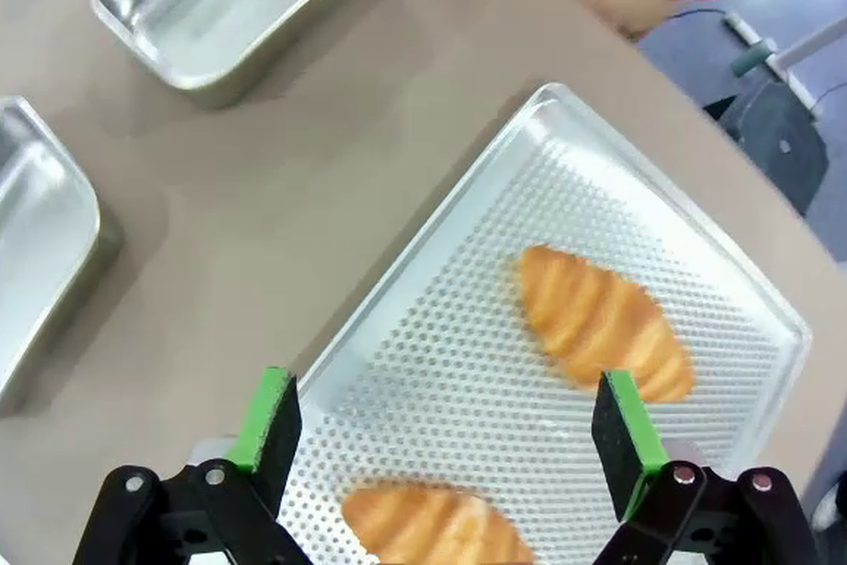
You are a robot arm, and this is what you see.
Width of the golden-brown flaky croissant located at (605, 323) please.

About 7.1 cm

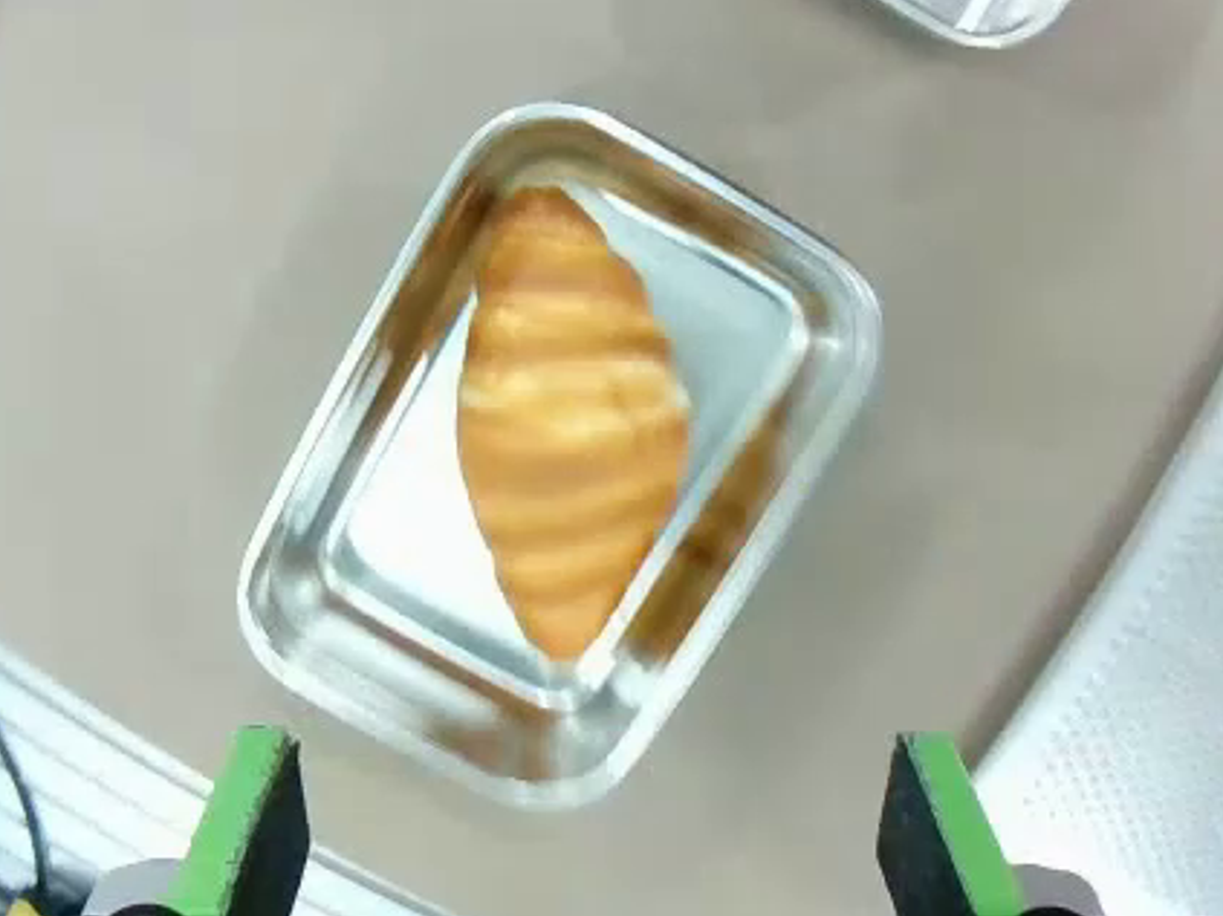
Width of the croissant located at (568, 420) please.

About 6.8 cm

